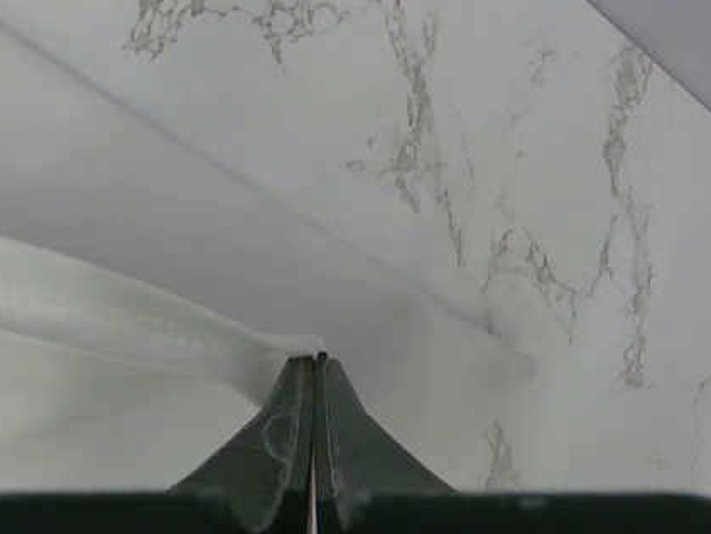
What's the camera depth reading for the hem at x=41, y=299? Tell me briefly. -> Depth: 0.197 m.
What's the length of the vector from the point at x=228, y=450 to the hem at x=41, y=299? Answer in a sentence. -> I'd say 0.131 m.
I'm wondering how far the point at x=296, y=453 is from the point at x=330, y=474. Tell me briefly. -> roughly 0.008 m
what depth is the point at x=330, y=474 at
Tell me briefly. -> Close to 0.084 m.
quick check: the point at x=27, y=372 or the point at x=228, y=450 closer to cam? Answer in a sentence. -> The point at x=228, y=450 is nearer the lens.
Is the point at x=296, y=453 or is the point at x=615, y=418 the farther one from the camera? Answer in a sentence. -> It's the point at x=615, y=418.
